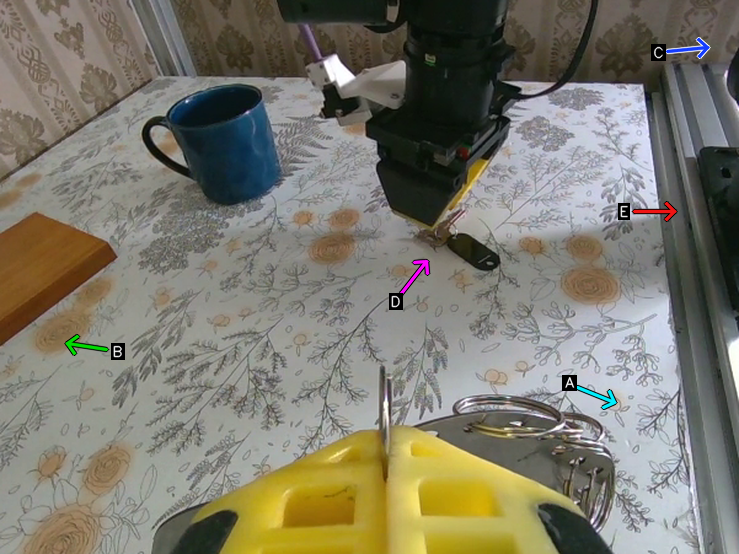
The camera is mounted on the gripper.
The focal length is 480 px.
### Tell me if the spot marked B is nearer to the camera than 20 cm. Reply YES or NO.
NO.

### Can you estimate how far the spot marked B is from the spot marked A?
38.3 cm.

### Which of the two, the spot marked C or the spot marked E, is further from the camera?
The spot marked C.

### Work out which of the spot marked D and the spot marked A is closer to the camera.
The spot marked A.

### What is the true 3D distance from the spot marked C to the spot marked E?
30.7 cm.

